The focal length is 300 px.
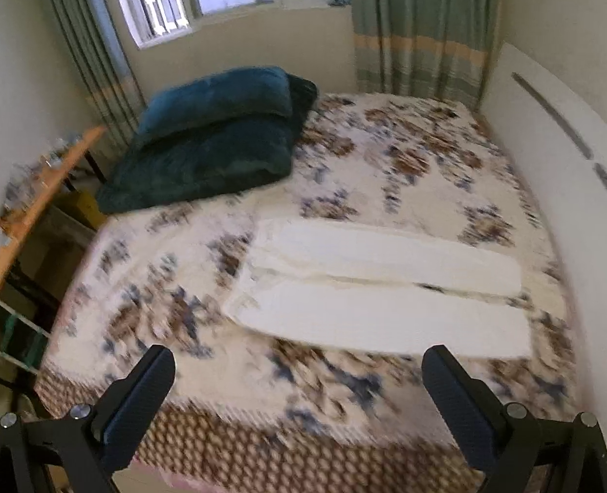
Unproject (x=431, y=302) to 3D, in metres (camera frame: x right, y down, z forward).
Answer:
(0.321, 0.138, 0.694)

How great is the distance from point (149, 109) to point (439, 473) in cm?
158.1

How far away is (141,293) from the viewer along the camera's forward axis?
801 millimetres

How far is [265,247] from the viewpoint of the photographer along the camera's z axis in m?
0.856

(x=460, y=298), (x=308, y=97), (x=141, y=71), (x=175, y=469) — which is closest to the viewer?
(x=175, y=469)

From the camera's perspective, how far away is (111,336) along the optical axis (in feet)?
2.360

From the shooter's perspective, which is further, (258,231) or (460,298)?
(258,231)

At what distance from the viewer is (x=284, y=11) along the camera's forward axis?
4.155 ft

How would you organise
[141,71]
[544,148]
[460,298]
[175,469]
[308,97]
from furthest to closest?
[141,71]
[308,97]
[544,148]
[460,298]
[175,469]

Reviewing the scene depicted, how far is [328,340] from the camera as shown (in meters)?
0.668

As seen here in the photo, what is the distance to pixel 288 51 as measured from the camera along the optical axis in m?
1.451

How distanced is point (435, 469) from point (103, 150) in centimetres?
261.5

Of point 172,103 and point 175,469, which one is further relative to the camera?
point 172,103

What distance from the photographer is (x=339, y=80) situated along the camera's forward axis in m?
1.562

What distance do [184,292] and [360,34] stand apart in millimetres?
1491

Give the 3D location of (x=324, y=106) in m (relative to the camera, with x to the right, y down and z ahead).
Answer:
(0.103, -0.670, 1.325)

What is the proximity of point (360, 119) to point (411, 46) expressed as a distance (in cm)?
59.5

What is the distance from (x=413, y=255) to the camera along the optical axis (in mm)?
793

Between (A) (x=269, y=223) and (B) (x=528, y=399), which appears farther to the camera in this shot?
(A) (x=269, y=223)

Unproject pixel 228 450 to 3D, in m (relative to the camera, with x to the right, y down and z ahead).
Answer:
(-0.162, 0.441, 0.526)

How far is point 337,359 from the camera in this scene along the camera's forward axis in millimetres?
639

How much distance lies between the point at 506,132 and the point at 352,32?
3.146 feet

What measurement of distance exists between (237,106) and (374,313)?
33.37 inches
